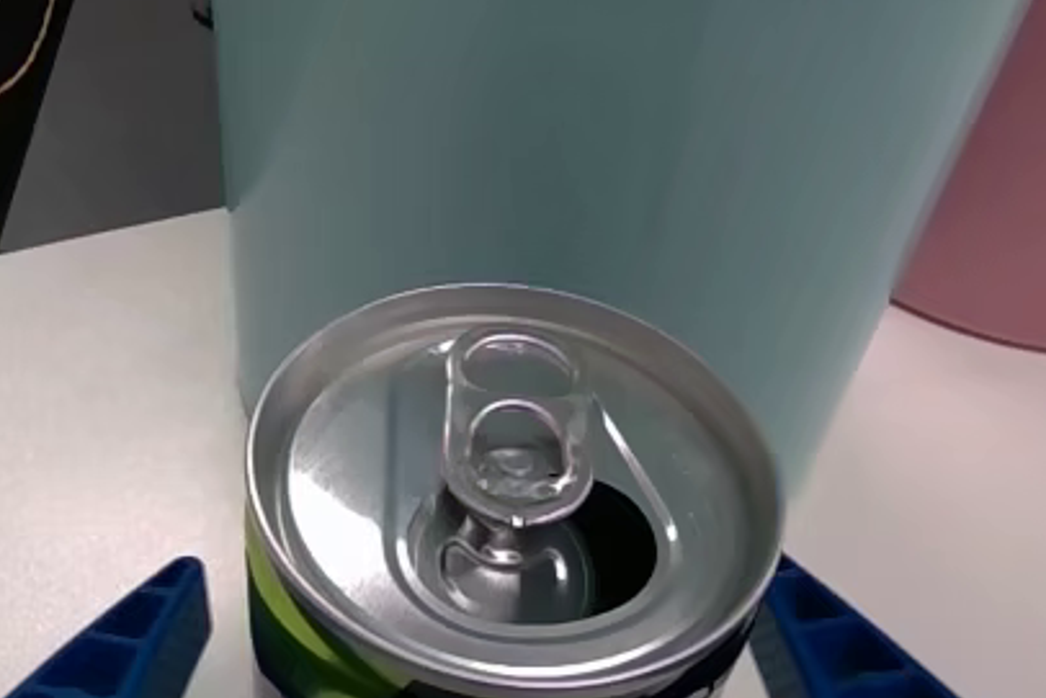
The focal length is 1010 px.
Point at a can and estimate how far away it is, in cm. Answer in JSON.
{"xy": [488, 606], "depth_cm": 8.7}
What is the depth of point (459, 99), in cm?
14.1
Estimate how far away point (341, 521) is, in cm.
9.1
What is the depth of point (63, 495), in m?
0.218
